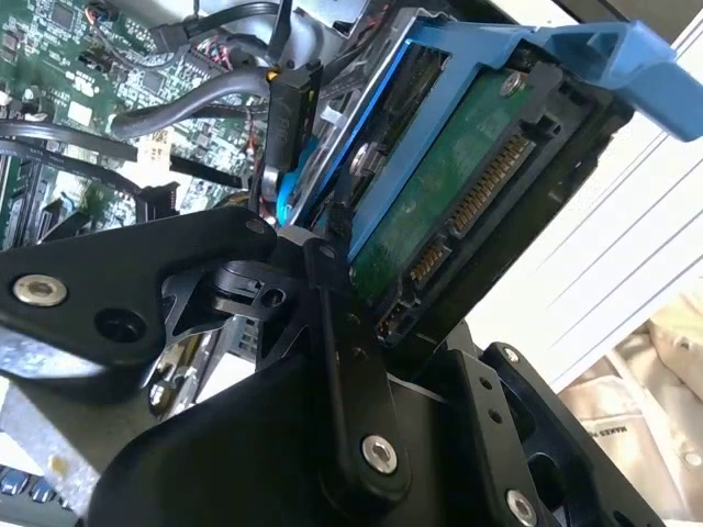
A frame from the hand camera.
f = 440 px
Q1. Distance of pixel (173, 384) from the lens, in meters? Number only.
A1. 0.365

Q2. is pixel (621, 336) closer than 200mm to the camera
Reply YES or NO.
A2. NO.

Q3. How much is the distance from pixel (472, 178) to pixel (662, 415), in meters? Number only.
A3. 0.621

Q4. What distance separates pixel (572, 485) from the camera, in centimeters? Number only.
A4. 8.7

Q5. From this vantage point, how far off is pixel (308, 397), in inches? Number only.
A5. 3.0

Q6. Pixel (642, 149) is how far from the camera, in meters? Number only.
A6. 0.331

